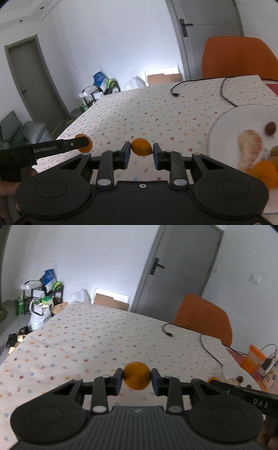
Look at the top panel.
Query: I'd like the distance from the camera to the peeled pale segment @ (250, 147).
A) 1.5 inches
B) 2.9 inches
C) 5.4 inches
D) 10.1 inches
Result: C
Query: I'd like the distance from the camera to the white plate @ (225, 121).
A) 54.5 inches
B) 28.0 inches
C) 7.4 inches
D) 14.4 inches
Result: C
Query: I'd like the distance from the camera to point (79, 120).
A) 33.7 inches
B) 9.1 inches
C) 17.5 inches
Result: C
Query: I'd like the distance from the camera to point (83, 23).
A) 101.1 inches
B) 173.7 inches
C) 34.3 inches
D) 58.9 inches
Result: D
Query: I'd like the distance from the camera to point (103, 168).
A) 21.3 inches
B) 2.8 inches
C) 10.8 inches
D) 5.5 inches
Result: B
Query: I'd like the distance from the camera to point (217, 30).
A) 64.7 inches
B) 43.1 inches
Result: B
